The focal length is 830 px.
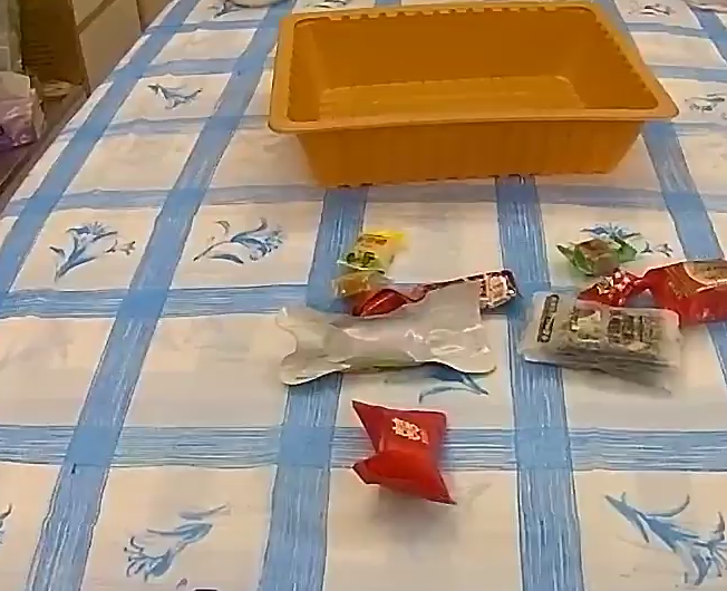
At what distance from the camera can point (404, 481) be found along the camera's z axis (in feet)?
1.199

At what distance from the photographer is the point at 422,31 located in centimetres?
69.0

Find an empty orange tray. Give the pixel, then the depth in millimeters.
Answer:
(463, 122), 532 millimeters

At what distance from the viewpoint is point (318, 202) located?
577mm

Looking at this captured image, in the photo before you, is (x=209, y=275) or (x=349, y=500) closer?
(x=349, y=500)

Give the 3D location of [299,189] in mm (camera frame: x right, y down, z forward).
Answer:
(-47, -77, 594)

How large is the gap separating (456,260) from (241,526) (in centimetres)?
22.4

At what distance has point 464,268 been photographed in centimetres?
51.4

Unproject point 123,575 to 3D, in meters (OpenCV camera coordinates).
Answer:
(-0.116, 0.126, 0.362)

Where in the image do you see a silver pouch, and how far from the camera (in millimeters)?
(385, 345), 441 millimeters

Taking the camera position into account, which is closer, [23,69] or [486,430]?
[486,430]

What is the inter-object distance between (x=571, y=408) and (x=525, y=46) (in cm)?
39.3

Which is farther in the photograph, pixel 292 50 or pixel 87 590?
pixel 292 50

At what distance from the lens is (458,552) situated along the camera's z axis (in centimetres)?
36.1

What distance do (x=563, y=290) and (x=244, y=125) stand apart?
1.039 ft

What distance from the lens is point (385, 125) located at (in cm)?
53.1

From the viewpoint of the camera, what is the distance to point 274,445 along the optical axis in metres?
0.415

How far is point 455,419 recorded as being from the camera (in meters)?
0.421

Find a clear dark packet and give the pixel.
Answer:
(610, 339)

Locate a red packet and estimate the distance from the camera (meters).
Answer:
[401,451], 0.370 meters

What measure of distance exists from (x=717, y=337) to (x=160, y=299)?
0.339 meters
